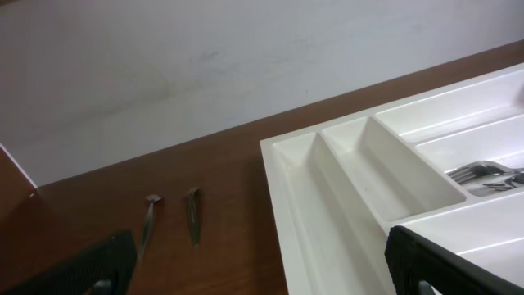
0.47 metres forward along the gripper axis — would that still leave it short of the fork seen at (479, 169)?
No.
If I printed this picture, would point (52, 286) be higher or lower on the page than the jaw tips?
Lower.
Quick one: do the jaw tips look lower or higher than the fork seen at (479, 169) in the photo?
Lower.
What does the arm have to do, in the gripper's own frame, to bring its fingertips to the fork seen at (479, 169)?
Right 0.258 metres, down 0.088 metres, forward 0.200 metres.
